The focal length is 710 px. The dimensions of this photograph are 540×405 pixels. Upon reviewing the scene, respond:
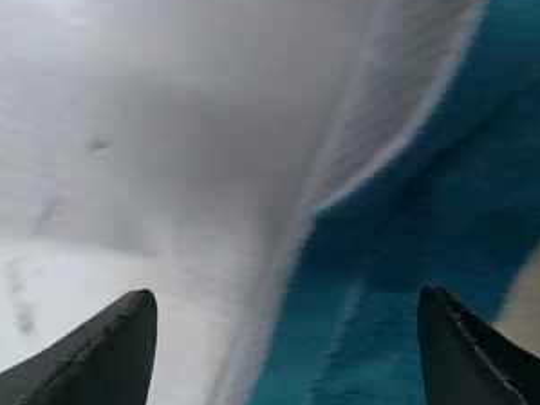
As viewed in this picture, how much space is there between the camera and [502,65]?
0.336 feet

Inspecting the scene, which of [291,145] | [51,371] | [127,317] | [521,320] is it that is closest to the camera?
[51,371]

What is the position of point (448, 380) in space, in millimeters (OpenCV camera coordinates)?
(31, 30, 119)

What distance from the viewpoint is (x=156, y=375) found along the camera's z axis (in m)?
0.188

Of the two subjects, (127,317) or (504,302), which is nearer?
(127,317)

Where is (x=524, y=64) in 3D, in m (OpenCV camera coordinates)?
(0.039, -0.021, 0.103)

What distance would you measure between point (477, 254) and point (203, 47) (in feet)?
0.236

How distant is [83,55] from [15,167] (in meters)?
0.031

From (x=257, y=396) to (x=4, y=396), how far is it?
85mm

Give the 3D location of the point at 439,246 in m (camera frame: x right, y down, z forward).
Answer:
(0.035, 0.009, 0.144)

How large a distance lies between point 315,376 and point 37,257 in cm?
7.0

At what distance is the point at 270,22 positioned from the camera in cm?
13.5

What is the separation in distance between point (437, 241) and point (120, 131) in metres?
0.070

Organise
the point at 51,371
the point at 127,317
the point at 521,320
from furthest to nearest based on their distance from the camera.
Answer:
the point at 521,320, the point at 127,317, the point at 51,371

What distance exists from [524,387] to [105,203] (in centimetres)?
10.0

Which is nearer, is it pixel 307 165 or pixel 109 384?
pixel 109 384

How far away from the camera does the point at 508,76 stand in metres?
0.105

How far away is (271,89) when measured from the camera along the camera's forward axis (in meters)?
0.143

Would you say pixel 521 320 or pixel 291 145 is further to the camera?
pixel 521 320

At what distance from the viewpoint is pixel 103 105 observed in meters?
0.145

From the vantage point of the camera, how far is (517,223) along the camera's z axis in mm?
145

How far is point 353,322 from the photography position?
0.156m

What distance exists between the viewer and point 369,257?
0.144 metres
